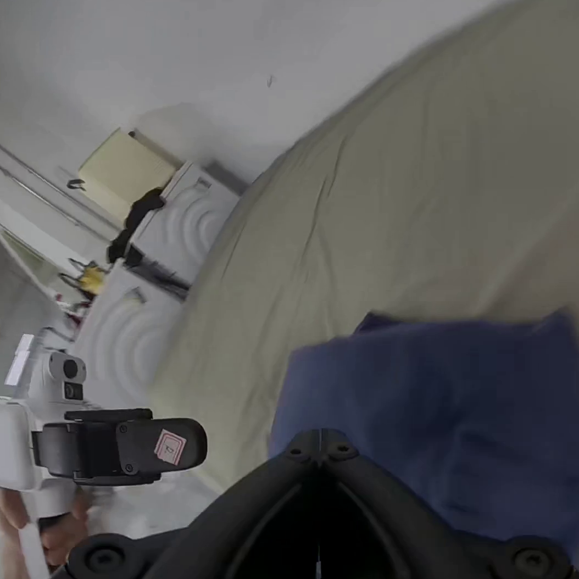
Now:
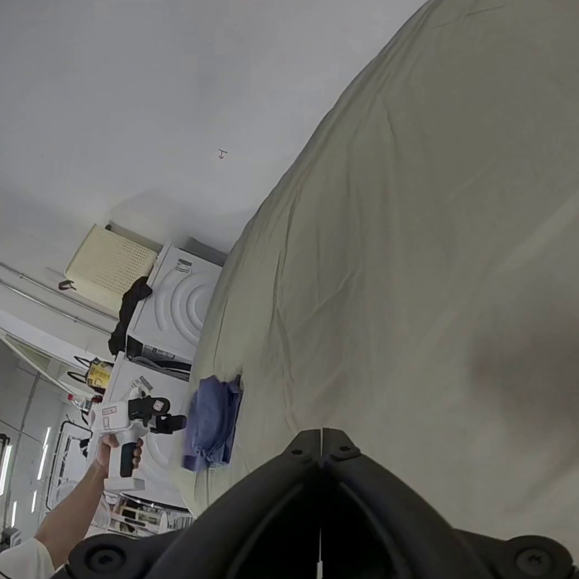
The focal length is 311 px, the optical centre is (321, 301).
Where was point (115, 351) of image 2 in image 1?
[113, 258]
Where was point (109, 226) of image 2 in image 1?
[132, 132]
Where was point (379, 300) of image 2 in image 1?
[465, 223]
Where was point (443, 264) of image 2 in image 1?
[547, 197]
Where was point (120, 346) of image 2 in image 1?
[120, 254]
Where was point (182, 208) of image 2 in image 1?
[214, 128]
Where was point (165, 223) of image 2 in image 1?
[191, 140]
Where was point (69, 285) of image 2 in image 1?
[79, 184]
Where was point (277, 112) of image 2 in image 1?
[339, 51]
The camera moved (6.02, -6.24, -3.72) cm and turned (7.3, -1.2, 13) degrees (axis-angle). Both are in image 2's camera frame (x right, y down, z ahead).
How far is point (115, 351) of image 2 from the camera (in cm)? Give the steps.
In image 1: (113, 258)
Lens distortion: too large to triangulate
Estimated depth: about 141.4 cm
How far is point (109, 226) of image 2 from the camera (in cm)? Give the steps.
In image 1: (132, 132)
Lens distortion: too large to triangulate
Estimated depth: about 163.0 cm
